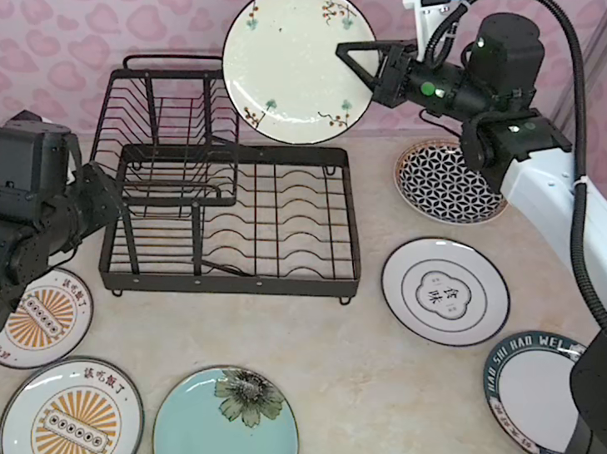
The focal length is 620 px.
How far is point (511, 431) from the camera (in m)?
0.850
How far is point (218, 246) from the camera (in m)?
1.055
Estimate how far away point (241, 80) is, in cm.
80.8
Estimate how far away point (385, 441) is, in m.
0.860
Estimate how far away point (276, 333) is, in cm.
96.5
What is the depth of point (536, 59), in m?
0.610
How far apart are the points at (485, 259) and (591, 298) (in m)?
0.567
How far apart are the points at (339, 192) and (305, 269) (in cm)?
17.4
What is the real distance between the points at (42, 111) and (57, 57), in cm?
13.9
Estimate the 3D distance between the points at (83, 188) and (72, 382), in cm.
38.2
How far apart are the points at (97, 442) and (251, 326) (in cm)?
28.1
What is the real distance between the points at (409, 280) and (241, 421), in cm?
35.9
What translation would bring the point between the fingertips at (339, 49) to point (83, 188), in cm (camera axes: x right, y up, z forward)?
-28.9, -17.2, -12.0
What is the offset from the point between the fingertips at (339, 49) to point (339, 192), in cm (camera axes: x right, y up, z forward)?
6.2, -17.9, 34.3
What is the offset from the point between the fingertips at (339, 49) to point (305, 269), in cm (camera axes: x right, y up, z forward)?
-0.9, -30.5, 24.8
